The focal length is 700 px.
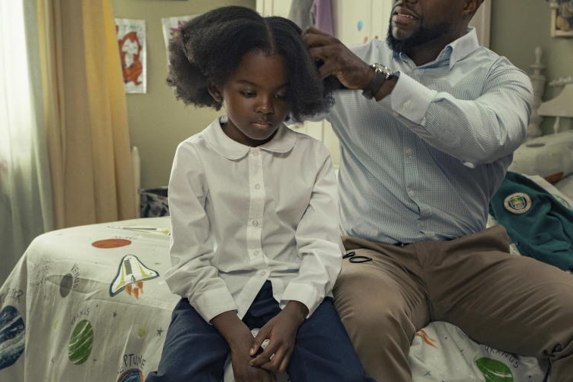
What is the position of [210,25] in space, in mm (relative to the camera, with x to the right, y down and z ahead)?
(-158, -343, 1444)

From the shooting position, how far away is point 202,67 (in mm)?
1468

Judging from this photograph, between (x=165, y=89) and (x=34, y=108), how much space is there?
91 cm

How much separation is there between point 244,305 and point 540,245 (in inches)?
38.2

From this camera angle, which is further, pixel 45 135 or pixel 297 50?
pixel 45 135

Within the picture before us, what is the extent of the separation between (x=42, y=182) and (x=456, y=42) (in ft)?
6.81

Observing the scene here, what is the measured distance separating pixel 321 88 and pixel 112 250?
0.81m

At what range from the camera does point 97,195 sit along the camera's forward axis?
3358 millimetres

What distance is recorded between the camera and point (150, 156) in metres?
3.87

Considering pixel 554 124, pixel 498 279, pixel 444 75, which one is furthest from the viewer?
pixel 554 124

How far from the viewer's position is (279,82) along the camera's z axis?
1395 millimetres

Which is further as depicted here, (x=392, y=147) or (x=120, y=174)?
(x=120, y=174)

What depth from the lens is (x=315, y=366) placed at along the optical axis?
119 cm

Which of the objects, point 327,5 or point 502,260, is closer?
point 502,260

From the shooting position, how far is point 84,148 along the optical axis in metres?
3.26

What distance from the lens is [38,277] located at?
192cm

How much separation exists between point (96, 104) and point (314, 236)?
7.24 ft

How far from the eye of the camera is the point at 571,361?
52.0 inches

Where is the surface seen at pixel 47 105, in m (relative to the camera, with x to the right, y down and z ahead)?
(-1.10, -0.39, 3.19)

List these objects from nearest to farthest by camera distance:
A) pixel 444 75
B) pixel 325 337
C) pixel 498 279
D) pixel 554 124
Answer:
pixel 325 337 → pixel 498 279 → pixel 444 75 → pixel 554 124

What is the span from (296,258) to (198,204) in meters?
0.23

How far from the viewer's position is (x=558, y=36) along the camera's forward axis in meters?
3.03

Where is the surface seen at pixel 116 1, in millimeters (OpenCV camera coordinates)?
(-897, -997, 3653)
